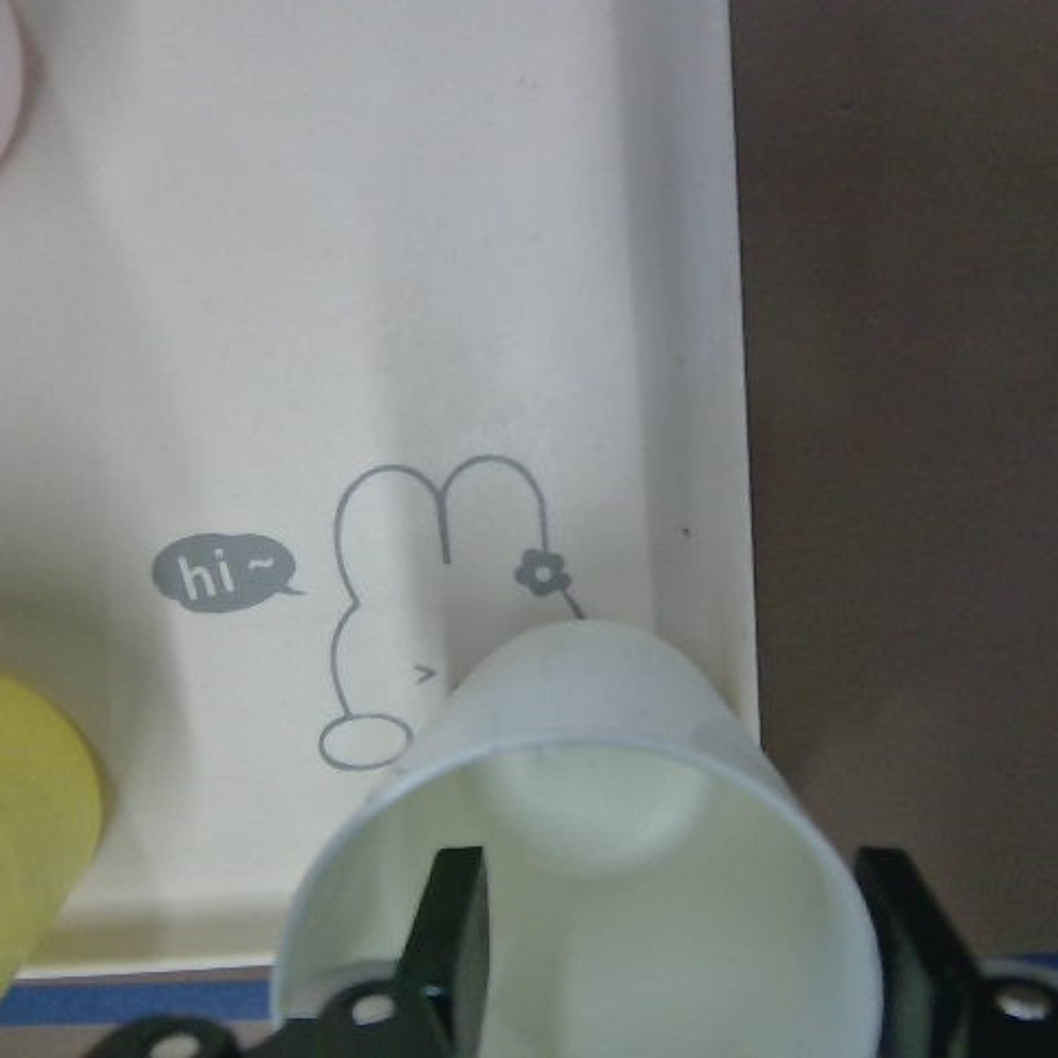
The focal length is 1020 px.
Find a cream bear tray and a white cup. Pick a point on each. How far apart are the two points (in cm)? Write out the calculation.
Cream bear tray: pixel (318, 364), depth ≈ 19.9 cm
White cup: pixel (679, 915), depth ≈ 18.2 cm
Offset in the image plane ≈ 12.3 cm
Depth offset = 19.9 − 18.2 = 1.7 cm
Straight-line distance = √(offset in the image plane² + depth offset²) = √(12.3² + 1.7²) = 12.4 cm
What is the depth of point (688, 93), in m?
0.187
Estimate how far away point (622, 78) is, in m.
0.187
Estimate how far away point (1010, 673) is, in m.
0.213
